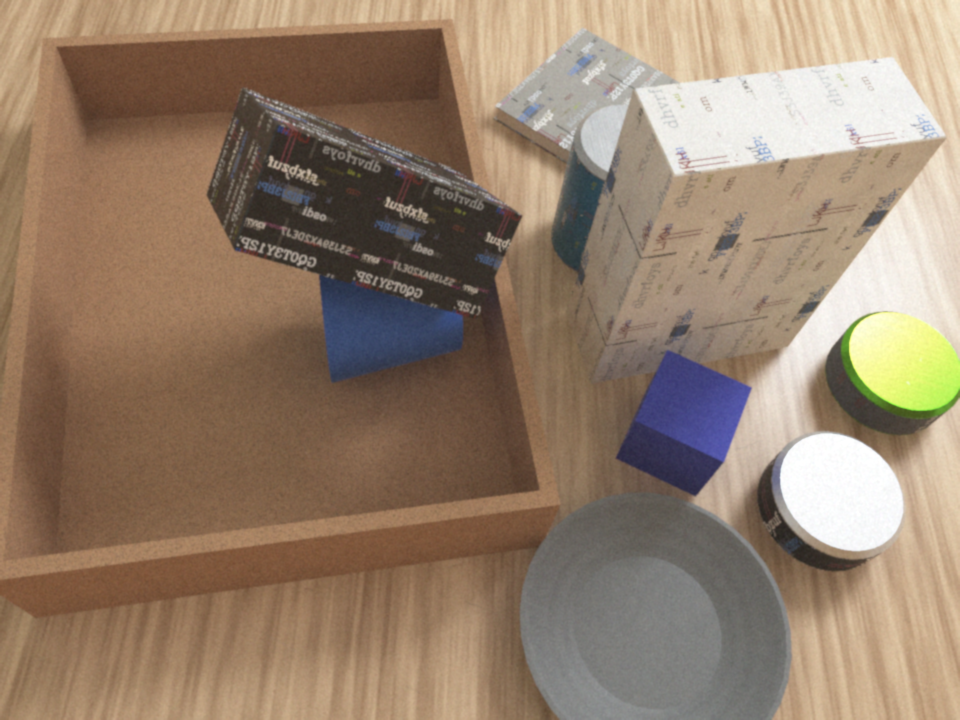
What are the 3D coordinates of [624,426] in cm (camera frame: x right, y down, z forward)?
(9.9, 4.5, 59.0)

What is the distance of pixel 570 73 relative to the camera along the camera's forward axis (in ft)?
2.420

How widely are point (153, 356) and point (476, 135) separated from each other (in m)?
0.270

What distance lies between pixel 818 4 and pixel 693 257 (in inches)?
19.36

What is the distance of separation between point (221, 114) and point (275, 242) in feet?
1.013

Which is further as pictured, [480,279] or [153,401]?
[153,401]

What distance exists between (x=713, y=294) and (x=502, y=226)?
0.142 metres

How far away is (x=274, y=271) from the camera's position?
2.057ft

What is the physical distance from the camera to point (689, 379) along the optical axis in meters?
0.545

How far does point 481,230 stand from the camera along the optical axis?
0.489 metres

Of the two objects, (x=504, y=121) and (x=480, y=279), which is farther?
(x=504, y=121)

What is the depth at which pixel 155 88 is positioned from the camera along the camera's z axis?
2.195 ft

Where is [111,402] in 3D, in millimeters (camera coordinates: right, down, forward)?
(-241, 28, 566)

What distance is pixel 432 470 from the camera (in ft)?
1.837

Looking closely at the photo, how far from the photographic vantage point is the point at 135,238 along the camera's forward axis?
2.073ft

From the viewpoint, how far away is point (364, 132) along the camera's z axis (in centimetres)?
70.1
